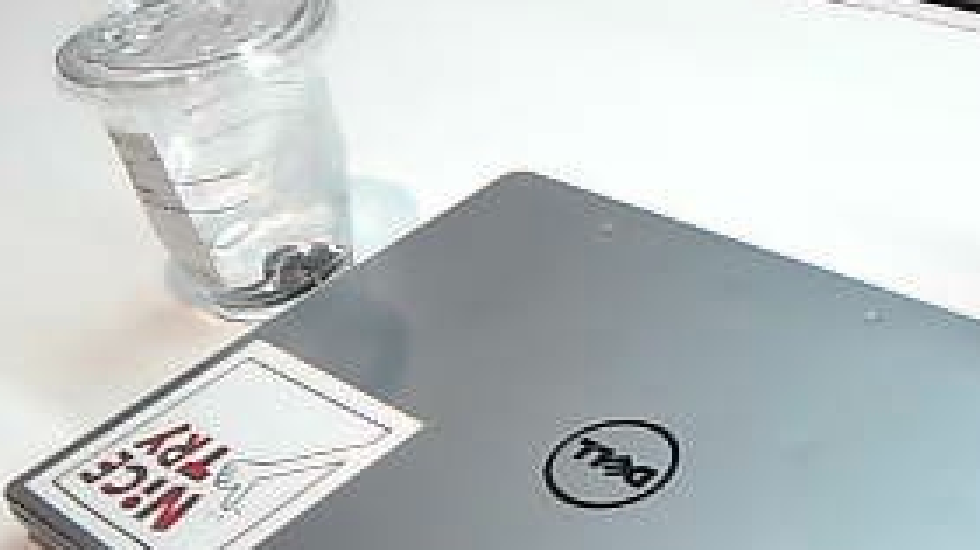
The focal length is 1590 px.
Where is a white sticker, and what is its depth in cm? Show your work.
Location: (257, 439)
Endpoints: (99, 545), (337, 379)
Apparent size = √((337 - 99)² + (545 - 379)²) = 290 px
Physical size ≈ 9.1 cm
Distance from the camera = focal length · physical size / apparent size = 1590 · 9.1 / 290 = 49.9 cm
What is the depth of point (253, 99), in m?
0.54
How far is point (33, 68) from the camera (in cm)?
83.1
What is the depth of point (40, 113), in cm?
78.2
